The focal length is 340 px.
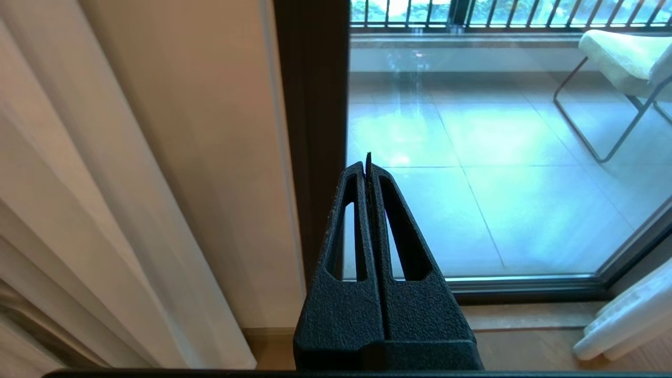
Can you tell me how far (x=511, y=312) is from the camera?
1096mm

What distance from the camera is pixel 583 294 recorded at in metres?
1.085

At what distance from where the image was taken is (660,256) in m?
0.886

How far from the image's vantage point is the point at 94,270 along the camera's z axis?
0.412 m

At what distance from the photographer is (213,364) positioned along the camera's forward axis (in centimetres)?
73.5

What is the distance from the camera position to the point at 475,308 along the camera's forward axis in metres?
1.112

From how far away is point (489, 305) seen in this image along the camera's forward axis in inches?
43.95

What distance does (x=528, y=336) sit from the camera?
3.410 feet

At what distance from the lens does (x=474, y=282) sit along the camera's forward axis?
1094mm
